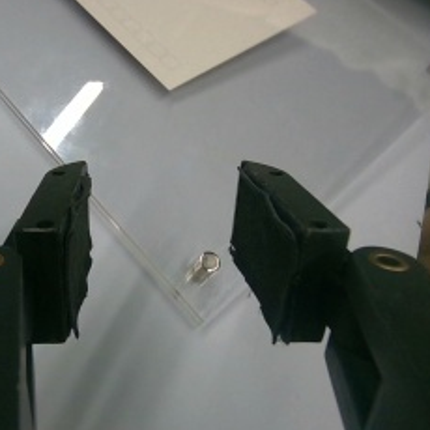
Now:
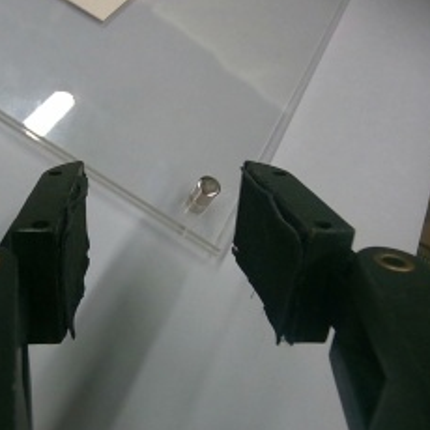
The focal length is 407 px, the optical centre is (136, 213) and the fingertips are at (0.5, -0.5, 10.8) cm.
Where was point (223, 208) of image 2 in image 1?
[220, 285]
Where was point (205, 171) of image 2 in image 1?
[208, 246]
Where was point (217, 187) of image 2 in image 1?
[217, 263]
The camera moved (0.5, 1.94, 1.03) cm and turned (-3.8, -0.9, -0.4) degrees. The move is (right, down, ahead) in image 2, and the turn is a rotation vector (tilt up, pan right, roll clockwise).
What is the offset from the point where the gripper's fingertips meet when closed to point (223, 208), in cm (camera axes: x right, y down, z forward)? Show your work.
Match in image 1: (220, 285)
Lens distortion: small
With the camera's turn undone = (220, 285) rotated by (3.8, 0.9, 0.4) degrees = (225, 258)
Parallax in y = 258 − 208 = 50 px
Pixels from centre = 258 − 213 = 45 px
Depth = (focal length × move down − pixels from centre × move ahead) ÷ parallax = (407 × 1.94 − 45 × 1.03) ÷ 50 = (789.58 − 46.35) ÷ 50 = 743.23 ÷ 50 = 14.9 cm
Right of the camera = (x − centre x) × depth ÷ focal length = (223 − 136) × 14.9 ÷ 407 = 3.2 cm
Down from the camera = (y − centre y) × depth ÷ focal length = (208 − 213) × 14.9 ÷ 407 = -0.2 cm
From the fingertips = (right, down, depth) − fingertips = (3.2, -0.2, 14.9) − (0.5, -0.5, 10.8) = (2.7, 0.3, 4.1) cm
Between the fingers? no
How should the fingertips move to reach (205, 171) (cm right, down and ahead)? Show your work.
Match in image 1: (208, 246)
Lens distortion: small
With the camera's turn undone = (208, 246) rotated by (3.8, 0.9, 0.4) degrees = (214, 220)
Parallax in y = 220 − 171 = 49 px
Pixels from centre = 220 − 213 = 7 px
Depth = (focal length × move down − pixels from centre × move ahead) ÷ parallax = (407 × 1.94 − 7 × 1.03) ÷ 49 = (789.58 − 7.21) ÷ 49 = 782.37 ÷ 49 = 16.0 cm
Right of the camera = (x − centre x) × depth ÷ focal length = (205 − 136) × 16.0 ÷ 407 = 2.7 cm
Down from the camera = (y − centre y) × depth ÷ focal length = (171 − 213) × 16.0 ÷ 407 = -1.7 cm
From the fingertips = (right, down, depth) − fingertips = (2.7, -1.7, 16.0) − (0.5, -0.5, 10.8) = (2.2, -1.2, 5.2) cm
Between the fingers? no
